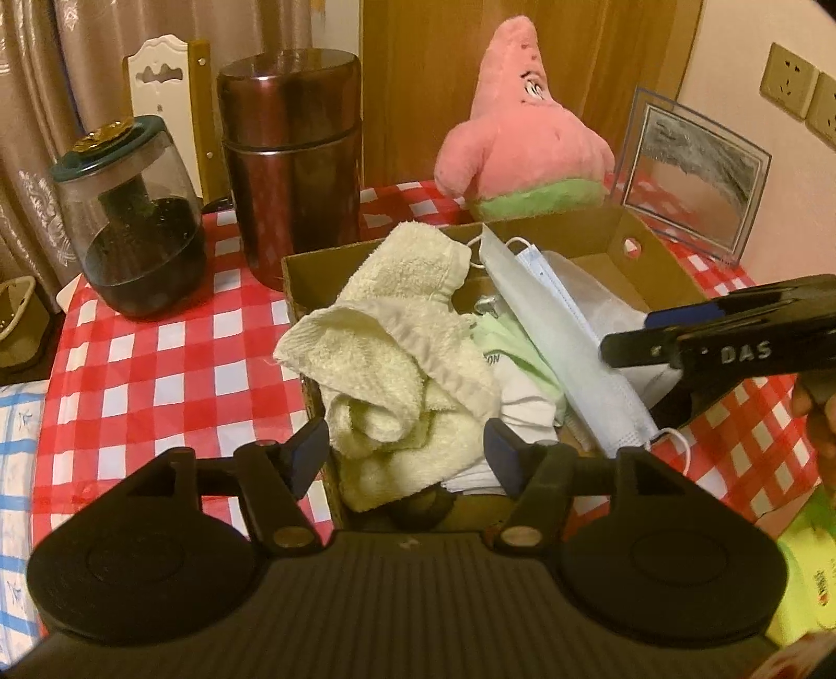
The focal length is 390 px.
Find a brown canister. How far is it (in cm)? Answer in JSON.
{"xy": [291, 104], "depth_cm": 21.8}
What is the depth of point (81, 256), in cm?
23.1
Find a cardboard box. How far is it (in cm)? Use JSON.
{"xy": [607, 241], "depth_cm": 37.2}
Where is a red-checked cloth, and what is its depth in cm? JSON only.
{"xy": [131, 390], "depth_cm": 25.4}
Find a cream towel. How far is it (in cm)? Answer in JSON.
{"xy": [410, 392], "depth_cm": 19.3}
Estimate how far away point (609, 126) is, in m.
0.457
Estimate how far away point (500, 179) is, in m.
0.322
